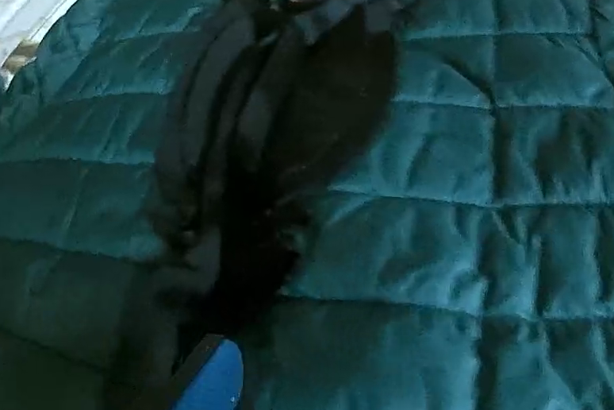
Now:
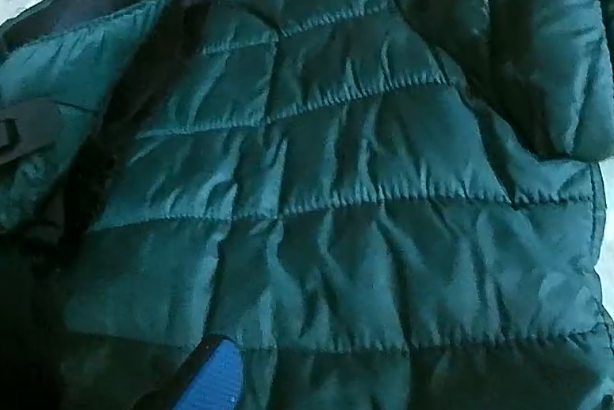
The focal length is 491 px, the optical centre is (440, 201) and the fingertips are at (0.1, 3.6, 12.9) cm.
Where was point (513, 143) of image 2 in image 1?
out of view
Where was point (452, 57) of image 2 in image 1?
out of view
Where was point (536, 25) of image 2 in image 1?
out of view
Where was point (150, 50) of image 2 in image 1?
[318, 77]
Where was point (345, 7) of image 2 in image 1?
[571, 93]
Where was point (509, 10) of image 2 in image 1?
out of view
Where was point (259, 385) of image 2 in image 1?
out of view
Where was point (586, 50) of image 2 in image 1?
out of view
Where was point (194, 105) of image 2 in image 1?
[403, 165]
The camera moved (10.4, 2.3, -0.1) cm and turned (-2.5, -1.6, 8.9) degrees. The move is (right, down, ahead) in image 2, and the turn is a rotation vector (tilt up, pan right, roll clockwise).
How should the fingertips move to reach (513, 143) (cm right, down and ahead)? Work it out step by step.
Match in image 1: out of view, so can't triangulate
Estimated depth ≈ 16.5 cm
Right of the camera = (x - centre x) * depth / focal length = (513 - 440) * 16.5 / 491 = 2.5 cm
Down from the camera = (y - centre y) * depth / focal length = (143 - 201) * 16.5 / 491 = -1.9 cm
Offset = (right, down, depth) - fingertips = (2.5, -1.9, 16.5) - (0.1, 3.6, 12.9) = (2.4, -5.5, 3.6) cm
Between the fingers? no
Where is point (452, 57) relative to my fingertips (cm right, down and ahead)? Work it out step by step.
Match in image 1: out of view, so can't triangulate
Estimated depth ≈ 18.6 cm
Right of the camera ≈ 0.5 cm
Down from the camera ≈ -5.6 cm
Offset = (right, down, depth) - fingertips = (0.5, -5.6, 18.6) - (0.1, 3.6, 12.9) = (0.4, -9.2, 5.7) cm
Between the fingers? no
